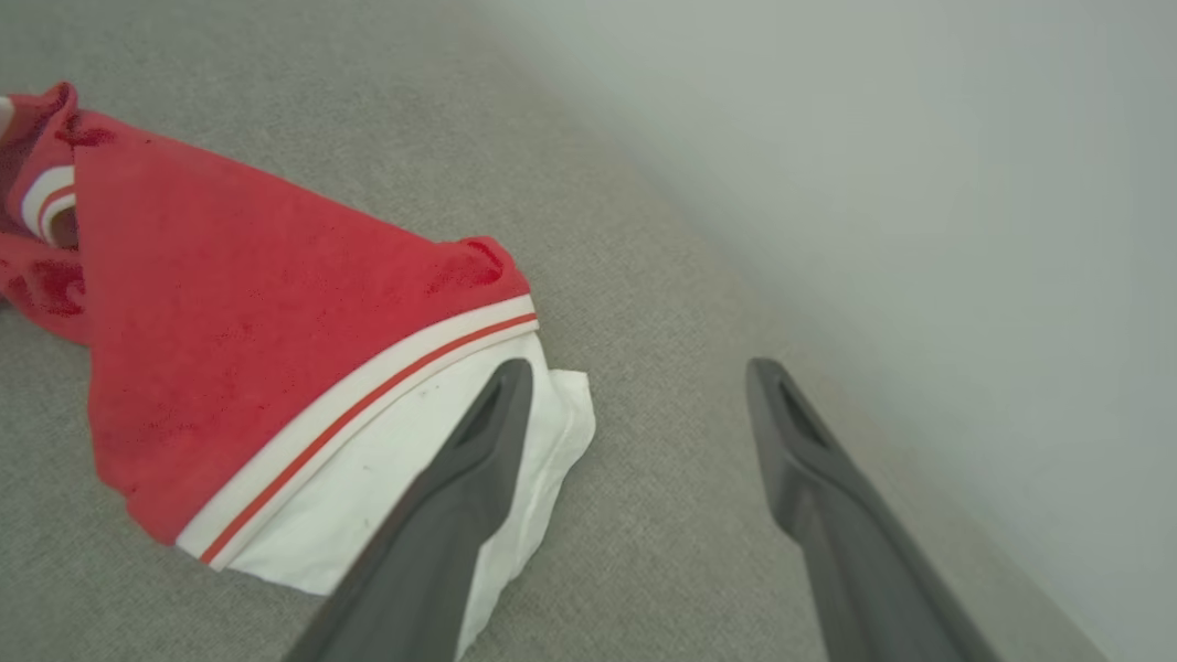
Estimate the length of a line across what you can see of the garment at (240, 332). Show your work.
Real span ≈ 14.2 cm
Endpoints: (164, 542), (294, 186)
Span in pixels = √((294 − 164)² + (542 − 186)²) = 379 px
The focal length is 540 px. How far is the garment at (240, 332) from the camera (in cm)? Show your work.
Depth = focal length × real span / span in pixels = 540 × 14.2 / 379 = 20.2 cm
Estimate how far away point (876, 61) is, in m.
0.404
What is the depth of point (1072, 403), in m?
0.431
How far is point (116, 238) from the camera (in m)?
0.189
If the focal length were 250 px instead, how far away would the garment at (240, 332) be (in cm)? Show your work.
Depth = focal length × real span / span in pixels = 250 × 14.2 / 379 = 9.4 cm
